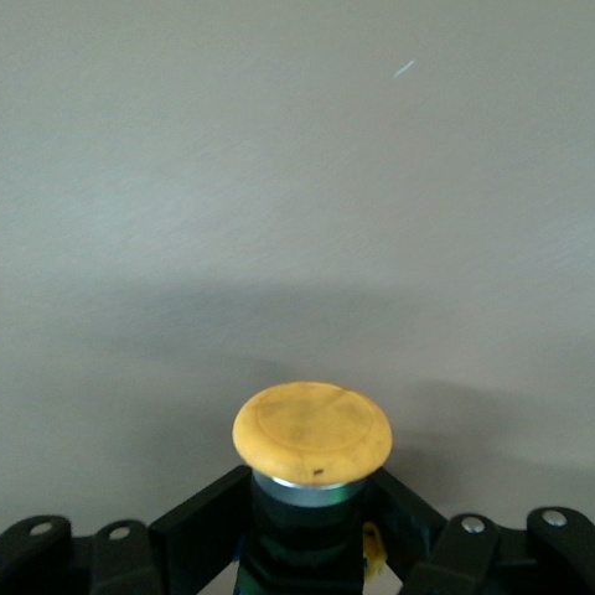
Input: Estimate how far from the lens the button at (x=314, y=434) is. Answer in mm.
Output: ~121 mm.
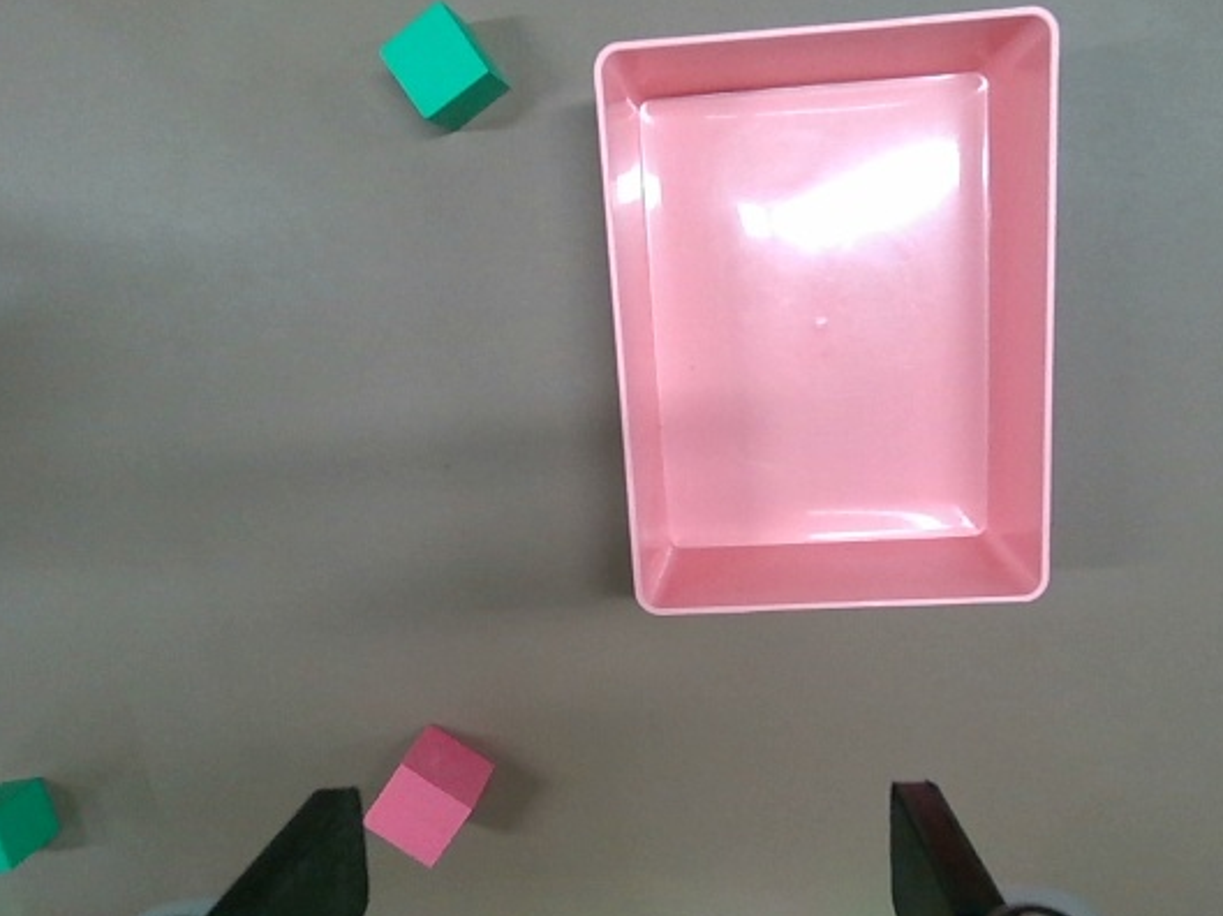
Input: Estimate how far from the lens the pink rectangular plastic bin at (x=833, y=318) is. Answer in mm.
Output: ~594 mm.
